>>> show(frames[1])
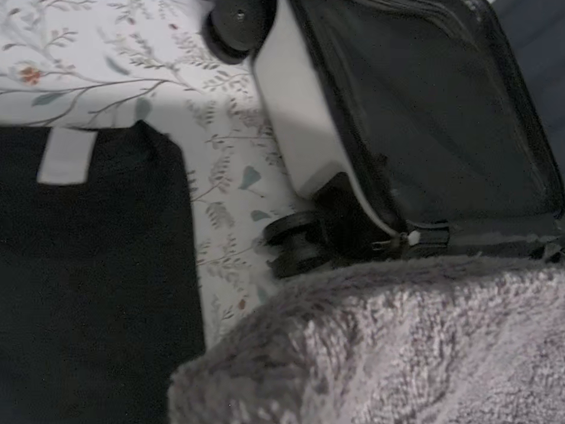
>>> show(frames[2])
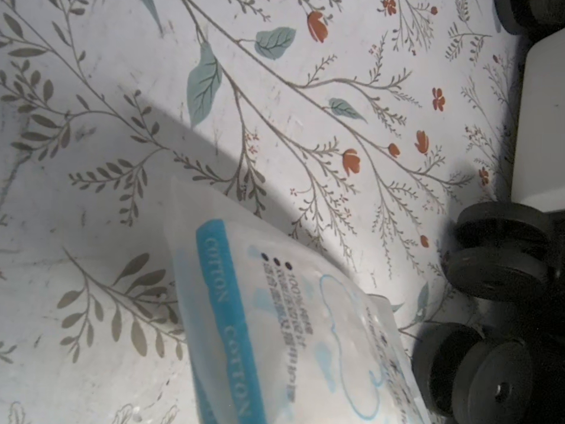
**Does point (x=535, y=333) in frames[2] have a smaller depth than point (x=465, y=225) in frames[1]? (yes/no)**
Yes

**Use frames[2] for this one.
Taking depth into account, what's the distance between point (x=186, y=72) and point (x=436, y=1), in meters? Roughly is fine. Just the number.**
0.23

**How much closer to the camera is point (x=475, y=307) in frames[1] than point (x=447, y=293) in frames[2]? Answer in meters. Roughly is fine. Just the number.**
0.15

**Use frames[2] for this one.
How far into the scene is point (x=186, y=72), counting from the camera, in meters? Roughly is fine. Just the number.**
0.19

